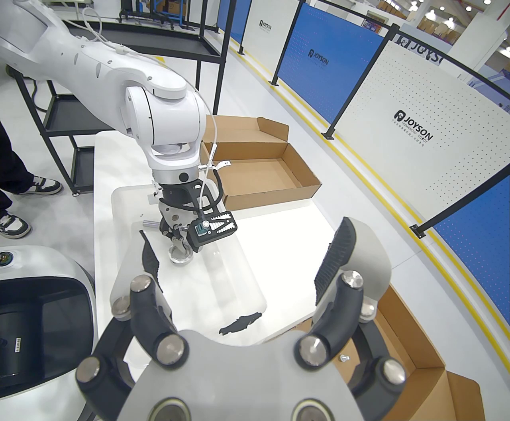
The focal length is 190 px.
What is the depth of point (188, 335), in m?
0.061
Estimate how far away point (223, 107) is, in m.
2.160
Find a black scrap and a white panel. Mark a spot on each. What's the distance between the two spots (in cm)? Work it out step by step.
Black scrap: at (240, 321), depth ~ 28.9 cm
White panel: at (418, 120), depth ~ 169.0 cm
Offset in the image plane ~ 197.8 cm
Depth offset = 169.0 - 28.9 = 140.1 cm
Straight-line distance = sqrt(offset in the image plane**2 + depth offset**2) = sqrt(197.8**2 + 140.1**2) = 242.4 cm
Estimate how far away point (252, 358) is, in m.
0.056
